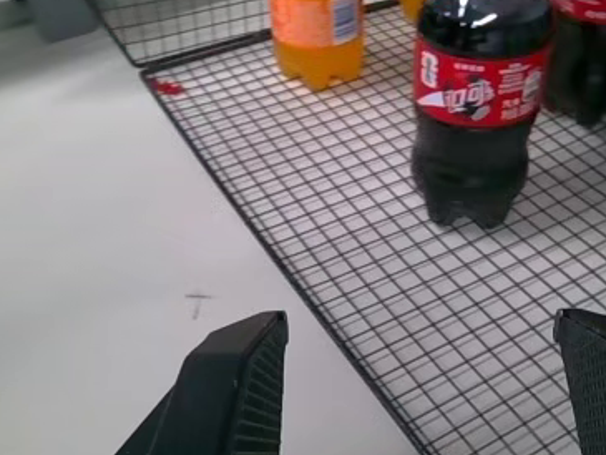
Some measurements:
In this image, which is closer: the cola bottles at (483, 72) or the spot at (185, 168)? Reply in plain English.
Of the spot at (185, 168) and the cola bottles at (483, 72), the one nearer the lens is the cola bottles at (483, 72).
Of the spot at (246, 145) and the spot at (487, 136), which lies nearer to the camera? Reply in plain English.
Out of the spot at (246, 145) and the spot at (487, 136), closest to the camera is the spot at (487, 136).
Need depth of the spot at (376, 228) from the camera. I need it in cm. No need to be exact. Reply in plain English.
The spot at (376, 228) has a depth from the camera of 35 centimeters.
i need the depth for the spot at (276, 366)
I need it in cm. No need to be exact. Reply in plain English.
The spot at (276, 366) is at a depth of 9 centimeters.
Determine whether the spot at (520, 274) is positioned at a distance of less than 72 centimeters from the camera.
yep
